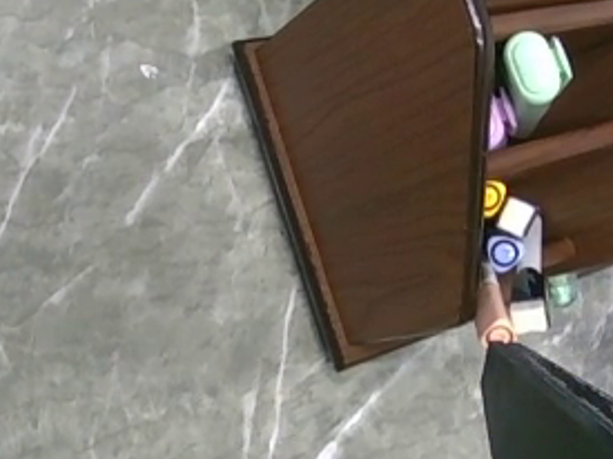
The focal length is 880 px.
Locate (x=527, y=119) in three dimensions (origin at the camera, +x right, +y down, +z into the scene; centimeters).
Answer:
(7.5, -3.7, 30.1)

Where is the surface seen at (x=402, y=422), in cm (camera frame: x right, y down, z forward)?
(4.3, 8.6, 39.1)

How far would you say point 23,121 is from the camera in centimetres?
33.0

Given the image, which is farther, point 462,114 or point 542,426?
point 462,114

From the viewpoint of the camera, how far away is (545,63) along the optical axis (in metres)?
0.276

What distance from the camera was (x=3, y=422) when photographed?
11.94 inches

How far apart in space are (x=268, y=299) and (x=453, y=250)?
101 millimetres

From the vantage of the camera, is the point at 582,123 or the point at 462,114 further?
the point at 582,123

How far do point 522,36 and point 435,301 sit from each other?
9.3 cm

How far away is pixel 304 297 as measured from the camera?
37.8 centimetres

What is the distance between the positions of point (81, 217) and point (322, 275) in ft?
0.329

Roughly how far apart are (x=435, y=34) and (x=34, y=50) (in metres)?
0.158

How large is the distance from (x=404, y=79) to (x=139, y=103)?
0.384 ft

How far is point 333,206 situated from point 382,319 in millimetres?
49

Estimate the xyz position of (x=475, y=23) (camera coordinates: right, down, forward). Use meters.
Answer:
(0.052, -0.063, 0.271)

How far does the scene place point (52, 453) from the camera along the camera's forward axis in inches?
12.19

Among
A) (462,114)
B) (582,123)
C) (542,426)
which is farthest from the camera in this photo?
(582,123)

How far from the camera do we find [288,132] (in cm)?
36.6

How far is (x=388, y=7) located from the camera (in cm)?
29.9

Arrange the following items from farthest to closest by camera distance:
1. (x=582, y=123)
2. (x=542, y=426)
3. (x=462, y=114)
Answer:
(x=582, y=123)
(x=462, y=114)
(x=542, y=426)

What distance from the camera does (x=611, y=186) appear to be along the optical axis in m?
0.362

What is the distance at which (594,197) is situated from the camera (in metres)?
0.371
